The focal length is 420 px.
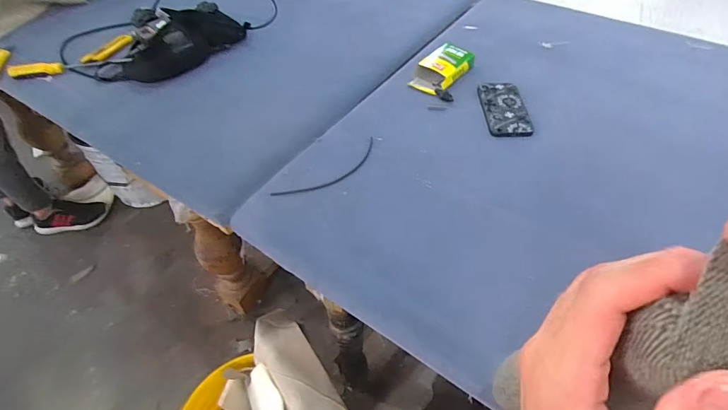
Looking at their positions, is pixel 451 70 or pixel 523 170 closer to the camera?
pixel 523 170

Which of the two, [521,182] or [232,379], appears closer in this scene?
[521,182]

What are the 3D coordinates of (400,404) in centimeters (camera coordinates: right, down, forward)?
(10.7, 58.9, 122.6)

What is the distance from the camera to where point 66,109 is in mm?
892

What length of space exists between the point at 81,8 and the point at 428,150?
117.8cm

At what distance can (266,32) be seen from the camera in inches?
40.79

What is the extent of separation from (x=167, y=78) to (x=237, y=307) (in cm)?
76.4

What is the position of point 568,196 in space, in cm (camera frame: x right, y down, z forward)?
(30.9, -1.3, 62.8)

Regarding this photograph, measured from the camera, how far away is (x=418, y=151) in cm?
75.5

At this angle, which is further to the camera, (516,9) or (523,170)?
(516,9)

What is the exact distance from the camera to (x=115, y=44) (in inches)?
41.14

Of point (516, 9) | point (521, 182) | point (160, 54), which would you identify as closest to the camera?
point (521, 182)

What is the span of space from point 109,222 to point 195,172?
130.7 centimetres

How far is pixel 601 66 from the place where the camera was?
888 millimetres

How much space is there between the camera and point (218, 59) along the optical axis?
95.4 centimetres

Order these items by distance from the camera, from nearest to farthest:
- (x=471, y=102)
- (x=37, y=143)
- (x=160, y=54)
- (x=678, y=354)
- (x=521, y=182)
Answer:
1. (x=678, y=354)
2. (x=521, y=182)
3. (x=471, y=102)
4. (x=160, y=54)
5. (x=37, y=143)

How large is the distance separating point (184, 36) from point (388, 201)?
0.65 m

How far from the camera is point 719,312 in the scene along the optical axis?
0.475 feet

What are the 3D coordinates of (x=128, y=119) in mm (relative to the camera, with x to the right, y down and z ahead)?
(-442, -161, 780)

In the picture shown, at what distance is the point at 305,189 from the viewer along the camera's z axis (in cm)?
72.0

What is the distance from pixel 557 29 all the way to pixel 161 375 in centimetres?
144.6

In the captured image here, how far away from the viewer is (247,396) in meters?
0.91

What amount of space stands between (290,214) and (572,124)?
54.1 centimetres
